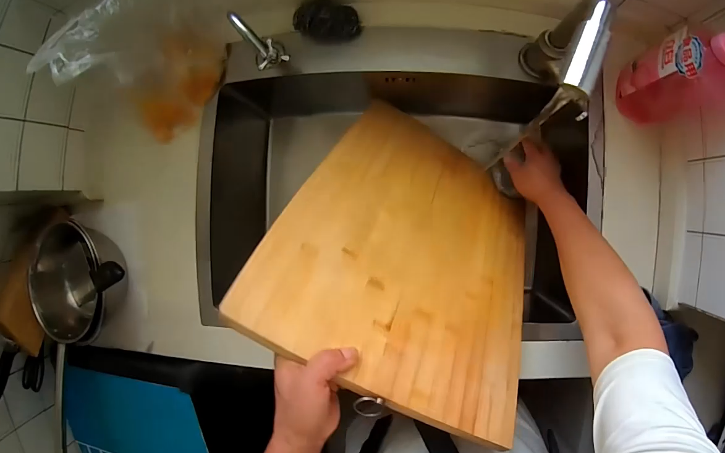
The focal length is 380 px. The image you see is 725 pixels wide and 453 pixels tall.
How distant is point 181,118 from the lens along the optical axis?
0.523 meters

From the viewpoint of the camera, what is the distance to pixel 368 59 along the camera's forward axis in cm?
51.6

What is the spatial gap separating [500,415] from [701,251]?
13.61 inches

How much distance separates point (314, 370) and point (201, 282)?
13.03 inches

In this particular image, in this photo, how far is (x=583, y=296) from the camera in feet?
1.132

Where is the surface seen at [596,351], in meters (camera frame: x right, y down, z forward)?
(0.223, 0.116, 0.301)

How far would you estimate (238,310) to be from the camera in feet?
0.986

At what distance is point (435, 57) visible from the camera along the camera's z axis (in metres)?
0.499

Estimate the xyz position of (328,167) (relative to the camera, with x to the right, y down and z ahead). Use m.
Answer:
(-0.042, -0.072, 0.458)

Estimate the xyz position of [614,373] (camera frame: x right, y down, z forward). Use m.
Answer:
(0.206, 0.117, 0.246)

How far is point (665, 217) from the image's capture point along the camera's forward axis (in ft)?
1.382

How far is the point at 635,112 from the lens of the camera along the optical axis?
1.399ft

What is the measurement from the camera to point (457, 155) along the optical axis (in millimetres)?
615

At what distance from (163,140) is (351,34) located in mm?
325

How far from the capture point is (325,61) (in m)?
0.526
